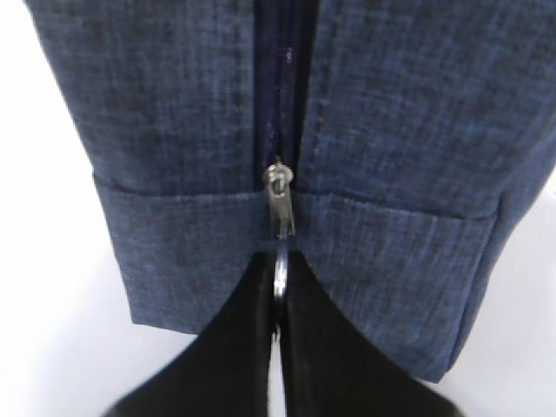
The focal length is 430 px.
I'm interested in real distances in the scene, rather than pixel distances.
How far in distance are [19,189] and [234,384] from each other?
0.881ft

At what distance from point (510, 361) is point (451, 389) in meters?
0.02

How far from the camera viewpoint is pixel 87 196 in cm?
25.6

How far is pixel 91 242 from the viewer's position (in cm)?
23.1

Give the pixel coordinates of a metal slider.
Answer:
[280, 195]

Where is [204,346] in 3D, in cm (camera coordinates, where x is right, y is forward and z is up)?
(-1.3, 7.5, -2.7)

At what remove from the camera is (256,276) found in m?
0.10

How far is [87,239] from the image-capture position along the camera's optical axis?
9.20 inches

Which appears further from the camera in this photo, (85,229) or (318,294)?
(85,229)

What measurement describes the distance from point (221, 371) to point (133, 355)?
0.14 meters

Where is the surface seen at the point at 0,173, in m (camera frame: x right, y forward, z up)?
(-0.190, 0.293, 0.013)

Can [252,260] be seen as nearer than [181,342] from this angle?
Yes

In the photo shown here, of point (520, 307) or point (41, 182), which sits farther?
point (41, 182)

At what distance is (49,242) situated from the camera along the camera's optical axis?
9.43 inches

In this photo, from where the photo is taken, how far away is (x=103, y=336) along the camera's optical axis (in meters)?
0.19

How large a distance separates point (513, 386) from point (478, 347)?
0.051ft

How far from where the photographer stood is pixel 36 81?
0.37 m

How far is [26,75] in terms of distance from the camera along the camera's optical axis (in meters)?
0.38
